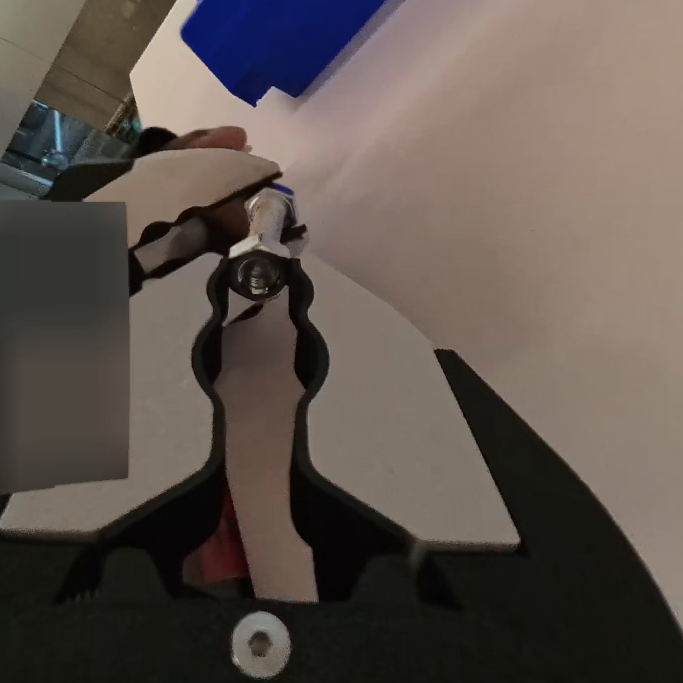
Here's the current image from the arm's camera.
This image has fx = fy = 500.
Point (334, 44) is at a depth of 0.31 meters.
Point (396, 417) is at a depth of 0.08 meters.
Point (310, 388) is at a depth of 0.09 meters.
